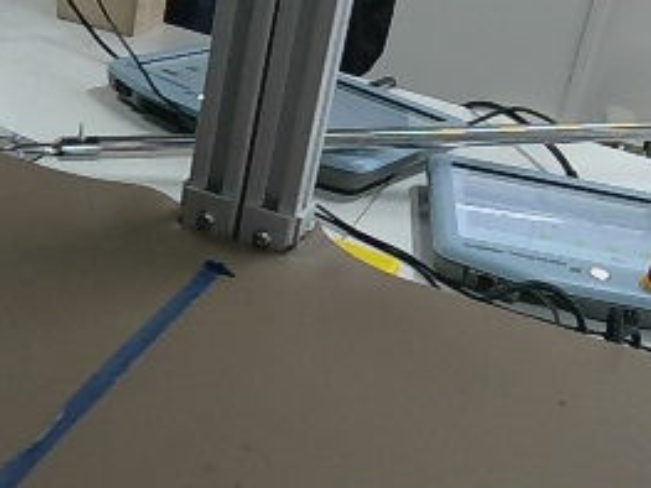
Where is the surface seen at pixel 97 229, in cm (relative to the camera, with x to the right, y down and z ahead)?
(-11.9, -0.8, 60.0)

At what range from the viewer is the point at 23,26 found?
1.23 metres

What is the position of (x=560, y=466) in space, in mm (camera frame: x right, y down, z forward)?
(100, 95, 486)

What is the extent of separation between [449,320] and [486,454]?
4.48 inches

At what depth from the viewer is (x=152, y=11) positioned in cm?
131.1

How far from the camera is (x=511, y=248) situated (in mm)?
877

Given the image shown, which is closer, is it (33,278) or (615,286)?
(33,278)

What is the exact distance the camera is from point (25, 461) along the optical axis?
16.53 inches

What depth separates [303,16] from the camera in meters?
0.56

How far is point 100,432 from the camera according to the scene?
1.455ft

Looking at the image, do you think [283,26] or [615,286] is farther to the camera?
[615,286]

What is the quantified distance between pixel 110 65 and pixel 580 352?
2.091 feet

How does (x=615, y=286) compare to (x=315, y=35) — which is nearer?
(x=315, y=35)

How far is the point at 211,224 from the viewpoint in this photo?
608mm

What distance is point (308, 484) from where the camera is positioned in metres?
0.44

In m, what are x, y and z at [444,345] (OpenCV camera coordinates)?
(0.058, 0.050, 0.562)

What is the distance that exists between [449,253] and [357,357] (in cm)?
32.8

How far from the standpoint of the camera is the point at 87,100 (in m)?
1.06

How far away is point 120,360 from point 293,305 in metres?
0.11

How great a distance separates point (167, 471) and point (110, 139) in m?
0.52

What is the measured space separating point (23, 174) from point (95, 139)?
10.51 inches
